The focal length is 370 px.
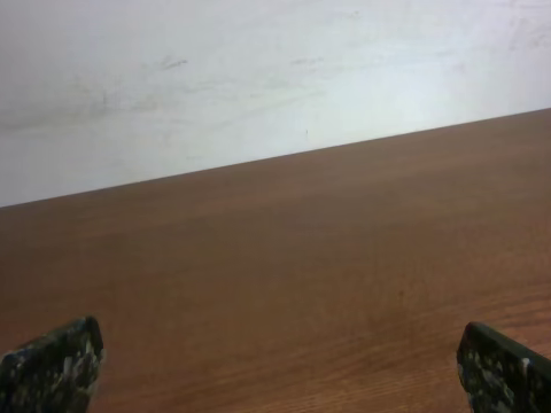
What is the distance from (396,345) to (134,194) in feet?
1.496

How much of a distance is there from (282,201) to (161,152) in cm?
23.5

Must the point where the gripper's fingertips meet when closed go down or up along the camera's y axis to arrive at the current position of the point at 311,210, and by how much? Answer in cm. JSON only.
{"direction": "up", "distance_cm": 2.9}

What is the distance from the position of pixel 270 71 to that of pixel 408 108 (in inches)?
9.49

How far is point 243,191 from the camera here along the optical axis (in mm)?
544

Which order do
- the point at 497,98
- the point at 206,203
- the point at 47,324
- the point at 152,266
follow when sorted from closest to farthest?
the point at 47,324, the point at 152,266, the point at 206,203, the point at 497,98

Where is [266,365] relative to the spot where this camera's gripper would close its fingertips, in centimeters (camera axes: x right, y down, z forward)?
(-0.9, 8.9, 19.2)

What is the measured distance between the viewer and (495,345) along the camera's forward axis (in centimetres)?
8.1

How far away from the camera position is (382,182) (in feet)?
1.659

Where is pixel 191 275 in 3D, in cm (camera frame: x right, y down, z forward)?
(-8.8, 7.3, 39.4)

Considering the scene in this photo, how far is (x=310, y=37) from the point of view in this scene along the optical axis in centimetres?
54.6

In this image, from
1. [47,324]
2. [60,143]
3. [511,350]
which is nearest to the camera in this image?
[511,350]

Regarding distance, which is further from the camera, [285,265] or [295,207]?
[295,207]

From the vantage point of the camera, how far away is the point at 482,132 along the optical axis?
60.1cm

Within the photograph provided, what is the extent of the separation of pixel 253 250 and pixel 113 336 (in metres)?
0.160

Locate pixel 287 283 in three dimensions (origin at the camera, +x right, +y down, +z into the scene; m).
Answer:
(0.012, 0.075, 0.361)

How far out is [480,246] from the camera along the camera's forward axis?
36.7cm

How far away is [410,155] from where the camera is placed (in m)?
0.568

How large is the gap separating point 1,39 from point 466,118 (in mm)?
716

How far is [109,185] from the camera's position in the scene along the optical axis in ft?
2.051

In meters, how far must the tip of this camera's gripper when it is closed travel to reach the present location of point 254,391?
0.201

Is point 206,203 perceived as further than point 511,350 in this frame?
Yes

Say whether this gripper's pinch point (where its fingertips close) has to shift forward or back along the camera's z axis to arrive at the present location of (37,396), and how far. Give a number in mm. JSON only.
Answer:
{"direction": "back", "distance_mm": 24}

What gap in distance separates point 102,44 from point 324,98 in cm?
32.8

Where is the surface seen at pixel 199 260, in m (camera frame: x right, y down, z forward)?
(-0.084, 0.060, 0.414)

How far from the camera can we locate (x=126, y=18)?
506 mm

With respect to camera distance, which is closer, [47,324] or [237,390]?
[237,390]
